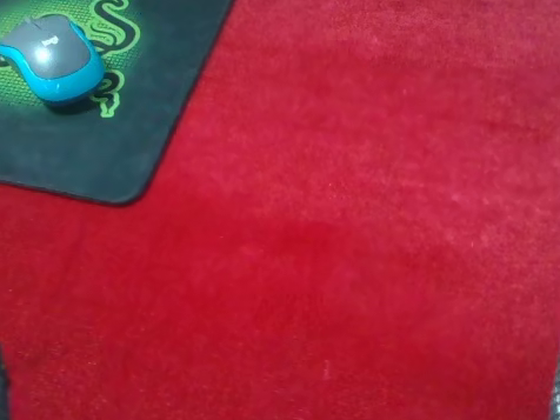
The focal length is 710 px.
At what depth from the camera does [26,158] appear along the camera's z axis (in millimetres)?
485

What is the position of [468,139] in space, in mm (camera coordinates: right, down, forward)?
(127, -48, 484)

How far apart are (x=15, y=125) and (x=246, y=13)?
0.677 feet

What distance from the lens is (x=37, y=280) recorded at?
426 millimetres

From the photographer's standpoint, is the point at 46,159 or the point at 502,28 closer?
the point at 46,159

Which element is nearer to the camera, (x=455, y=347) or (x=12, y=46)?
(x=455, y=347)

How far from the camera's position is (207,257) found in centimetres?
43.3

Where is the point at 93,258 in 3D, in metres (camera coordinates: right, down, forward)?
(-0.115, 0.030, 0.435)

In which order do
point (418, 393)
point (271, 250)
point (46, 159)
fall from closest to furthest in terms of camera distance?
point (418, 393)
point (271, 250)
point (46, 159)

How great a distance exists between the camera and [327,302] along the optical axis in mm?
410

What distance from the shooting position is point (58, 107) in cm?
51.5

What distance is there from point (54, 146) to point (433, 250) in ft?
0.872

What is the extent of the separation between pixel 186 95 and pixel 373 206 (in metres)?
0.167

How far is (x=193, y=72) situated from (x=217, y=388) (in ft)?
0.841

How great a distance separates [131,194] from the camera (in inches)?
18.25

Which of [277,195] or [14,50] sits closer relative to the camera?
[277,195]

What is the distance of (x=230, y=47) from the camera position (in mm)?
557

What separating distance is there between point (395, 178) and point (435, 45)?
13.9 centimetres

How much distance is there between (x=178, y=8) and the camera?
0.585 metres

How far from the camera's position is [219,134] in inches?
19.59

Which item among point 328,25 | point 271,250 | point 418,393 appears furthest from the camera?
point 328,25

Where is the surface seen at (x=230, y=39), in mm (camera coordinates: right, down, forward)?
(-40, -136, 563)

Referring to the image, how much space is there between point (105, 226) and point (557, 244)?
0.276 metres
